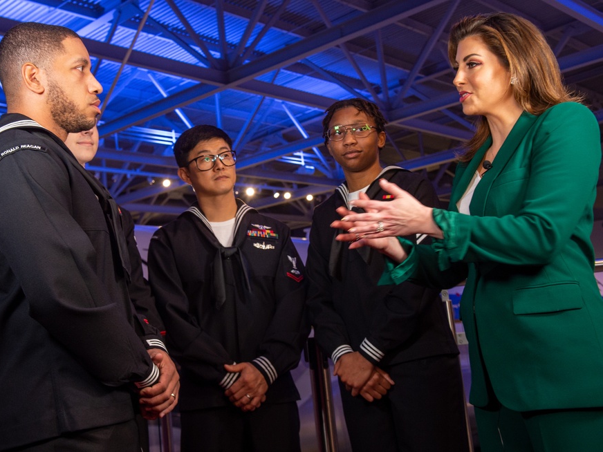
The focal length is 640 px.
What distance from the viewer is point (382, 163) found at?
16.1 m

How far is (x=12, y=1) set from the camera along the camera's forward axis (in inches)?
286

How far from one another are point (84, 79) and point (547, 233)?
4.80 feet

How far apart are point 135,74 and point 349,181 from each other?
294 inches

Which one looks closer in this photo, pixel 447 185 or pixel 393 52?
pixel 393 52

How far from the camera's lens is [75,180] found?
1.86m

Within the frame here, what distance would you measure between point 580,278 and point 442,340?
1079 millimetres

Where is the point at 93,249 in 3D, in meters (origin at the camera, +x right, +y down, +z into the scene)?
(-0.57, 0.06, 1.75)

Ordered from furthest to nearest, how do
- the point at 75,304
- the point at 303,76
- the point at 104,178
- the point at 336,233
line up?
the point at 104,178 → the point at 303,76 → the point at 336,233 → the point at 75,304

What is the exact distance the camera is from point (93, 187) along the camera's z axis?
1.96 m

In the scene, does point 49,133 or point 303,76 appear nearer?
point 49,133

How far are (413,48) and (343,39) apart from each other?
3.23 m

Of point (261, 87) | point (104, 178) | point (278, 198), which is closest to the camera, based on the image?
point (261, 87)

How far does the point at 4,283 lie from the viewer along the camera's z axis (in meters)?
1.72

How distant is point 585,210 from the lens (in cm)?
164

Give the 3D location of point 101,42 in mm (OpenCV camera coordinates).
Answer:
(-2218, -2034, 7080)

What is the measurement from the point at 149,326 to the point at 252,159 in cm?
1050

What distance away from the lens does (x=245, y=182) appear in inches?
638

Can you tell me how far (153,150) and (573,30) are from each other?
8.88 m

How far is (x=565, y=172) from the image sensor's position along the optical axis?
5.15 feet

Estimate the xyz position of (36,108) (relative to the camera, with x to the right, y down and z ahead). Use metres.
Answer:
(-0.83, -0.37, 1.99)

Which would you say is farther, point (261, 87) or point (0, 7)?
point (261, 87)

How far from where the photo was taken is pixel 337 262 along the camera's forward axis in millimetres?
2847
